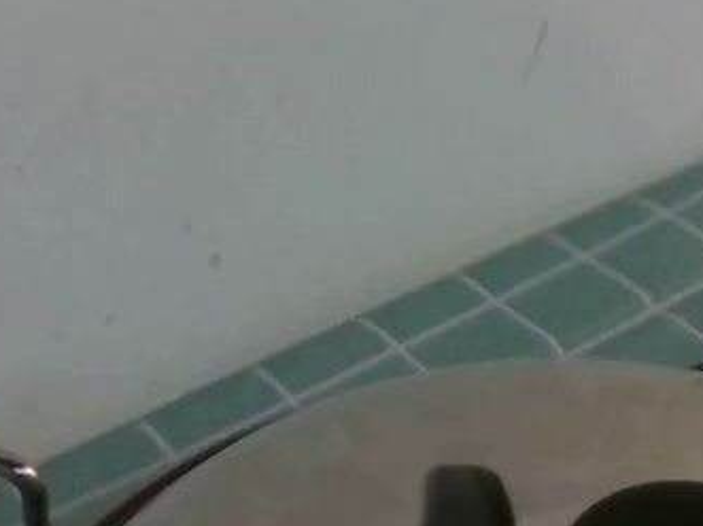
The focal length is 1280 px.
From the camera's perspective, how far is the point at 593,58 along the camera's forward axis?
1.818 ft

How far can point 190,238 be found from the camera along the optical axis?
47.6 centimetres

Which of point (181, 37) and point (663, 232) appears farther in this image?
point (663, 232)

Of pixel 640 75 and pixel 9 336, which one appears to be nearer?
pixel 9 336

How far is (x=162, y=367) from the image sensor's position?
1.646 feet

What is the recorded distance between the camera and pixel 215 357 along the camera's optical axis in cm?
51.7

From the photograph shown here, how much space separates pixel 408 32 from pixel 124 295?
14.7 cm

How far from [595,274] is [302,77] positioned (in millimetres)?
187

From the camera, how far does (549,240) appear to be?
604 millimetres

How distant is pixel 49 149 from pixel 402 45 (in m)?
0.145

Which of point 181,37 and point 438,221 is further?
point 438,221

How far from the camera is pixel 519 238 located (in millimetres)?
595

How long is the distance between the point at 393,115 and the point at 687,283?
0.165 meters

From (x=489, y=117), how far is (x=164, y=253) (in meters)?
0.154

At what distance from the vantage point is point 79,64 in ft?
1.342

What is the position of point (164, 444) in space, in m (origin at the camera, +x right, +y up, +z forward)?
(-0.072, -0.070, 0.497)

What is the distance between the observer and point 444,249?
1.857ft

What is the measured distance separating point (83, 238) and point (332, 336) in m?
0.139

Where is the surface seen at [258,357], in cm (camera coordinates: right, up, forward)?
(-3.9, -3.9, 53.3)

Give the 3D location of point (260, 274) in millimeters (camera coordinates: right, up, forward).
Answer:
(-36, -5, 506)

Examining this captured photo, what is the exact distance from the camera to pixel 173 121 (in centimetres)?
44.3
